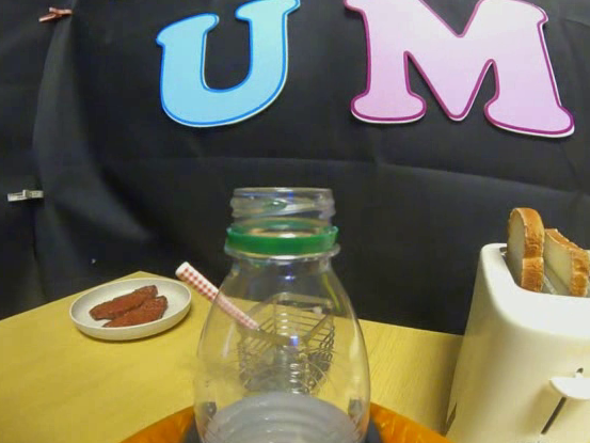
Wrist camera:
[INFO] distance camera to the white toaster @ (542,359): 13.5 cm
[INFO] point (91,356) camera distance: 36.1 cm
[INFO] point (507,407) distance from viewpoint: 14.6 cm
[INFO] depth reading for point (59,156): 82.8 cm
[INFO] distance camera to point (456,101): 43.8 cm
